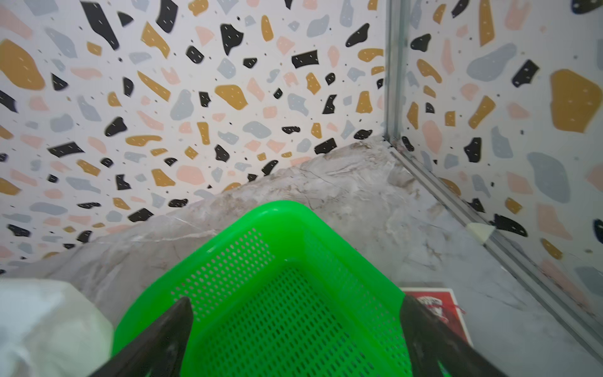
* **claw tip to the green tray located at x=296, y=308 distance (centimetres):** 22.1
